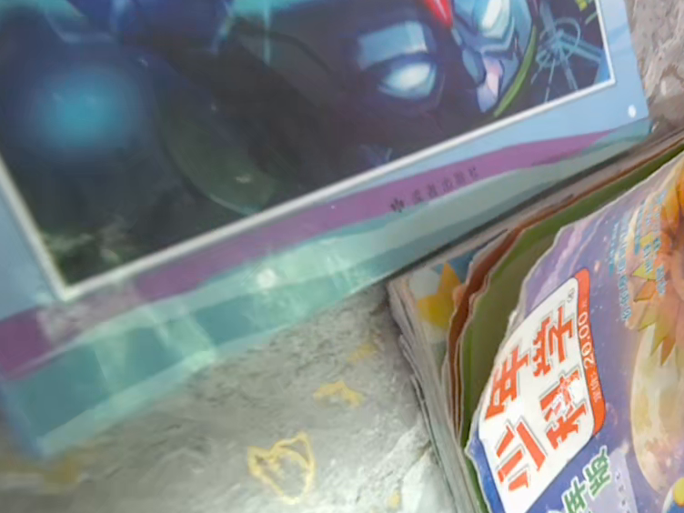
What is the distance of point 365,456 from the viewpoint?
15.2cm

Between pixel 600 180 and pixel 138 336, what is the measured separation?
0.413ft

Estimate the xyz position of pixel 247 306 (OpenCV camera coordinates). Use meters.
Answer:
(-0.017, 0.010, 0.133)

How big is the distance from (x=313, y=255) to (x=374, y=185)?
0.073 feet

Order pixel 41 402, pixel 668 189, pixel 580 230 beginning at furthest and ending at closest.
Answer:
pixel 668 189
pixel 580 230
pixel 41 402

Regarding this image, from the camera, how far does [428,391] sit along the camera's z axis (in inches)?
5.96

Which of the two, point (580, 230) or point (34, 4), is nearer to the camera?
point (34, 4)

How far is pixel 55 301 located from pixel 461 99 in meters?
0.100

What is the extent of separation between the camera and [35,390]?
0.371ft

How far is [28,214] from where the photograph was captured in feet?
0.386

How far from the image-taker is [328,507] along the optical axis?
0.147 meters

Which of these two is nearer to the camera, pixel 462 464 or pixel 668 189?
pixel 462 464

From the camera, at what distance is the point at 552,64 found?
0.585ft

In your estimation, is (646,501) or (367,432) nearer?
(367,432)

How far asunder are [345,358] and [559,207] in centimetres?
6.6

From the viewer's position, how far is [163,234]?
128mm

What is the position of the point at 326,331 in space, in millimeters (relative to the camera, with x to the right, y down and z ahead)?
(-2, 17, 150)

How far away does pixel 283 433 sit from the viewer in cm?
14.3

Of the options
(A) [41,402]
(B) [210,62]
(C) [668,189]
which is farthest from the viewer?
(C) [668,189]

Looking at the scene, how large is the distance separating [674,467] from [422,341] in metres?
0.131

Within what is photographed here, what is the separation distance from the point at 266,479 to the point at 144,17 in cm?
8.8

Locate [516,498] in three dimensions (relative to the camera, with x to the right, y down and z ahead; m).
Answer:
(0.047, 0.062, 0.157)

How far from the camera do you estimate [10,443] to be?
0.394 feet
